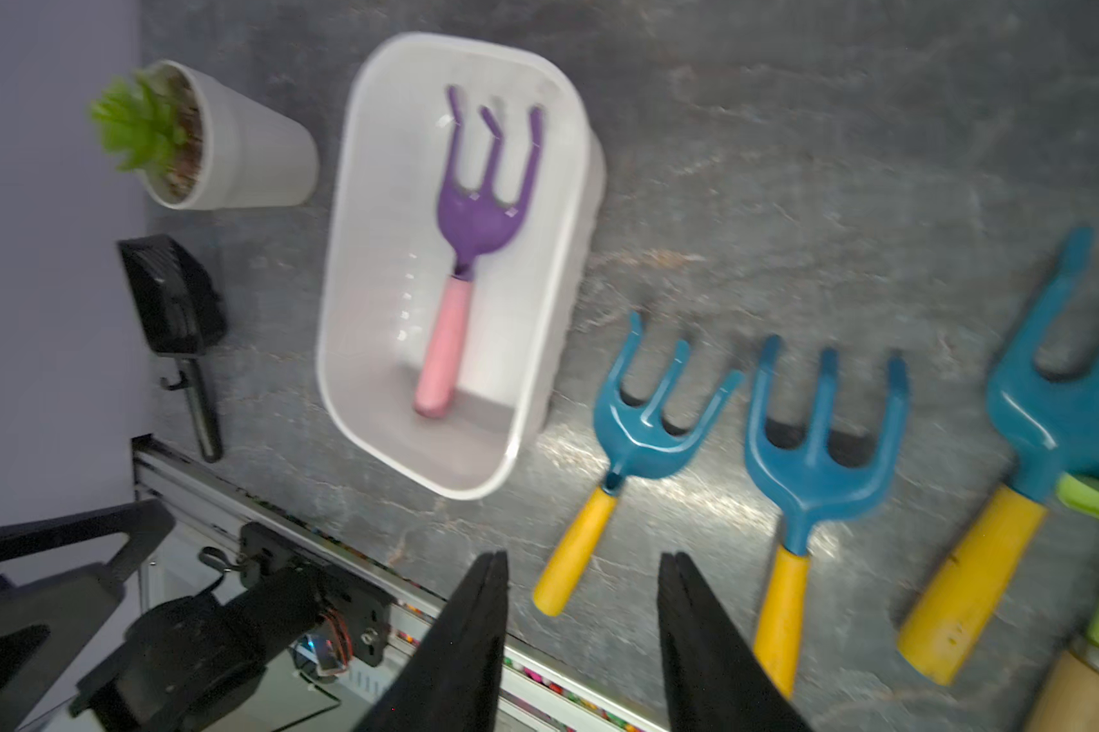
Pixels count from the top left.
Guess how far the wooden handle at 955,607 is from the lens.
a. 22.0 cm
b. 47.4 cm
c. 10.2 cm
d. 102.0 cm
a. 22.0 cm
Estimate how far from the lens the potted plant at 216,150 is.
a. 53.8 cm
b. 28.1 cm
b. 28.1 cm
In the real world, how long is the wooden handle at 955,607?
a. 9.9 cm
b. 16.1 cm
a. 9.9 cm
